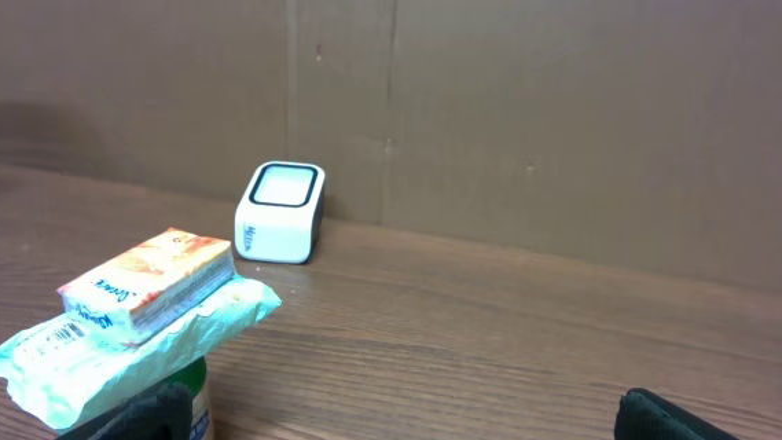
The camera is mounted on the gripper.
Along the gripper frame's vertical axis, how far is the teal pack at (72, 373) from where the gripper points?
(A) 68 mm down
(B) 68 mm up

A

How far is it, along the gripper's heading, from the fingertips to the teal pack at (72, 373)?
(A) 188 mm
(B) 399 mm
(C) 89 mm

C

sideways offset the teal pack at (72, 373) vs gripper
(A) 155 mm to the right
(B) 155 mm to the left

B

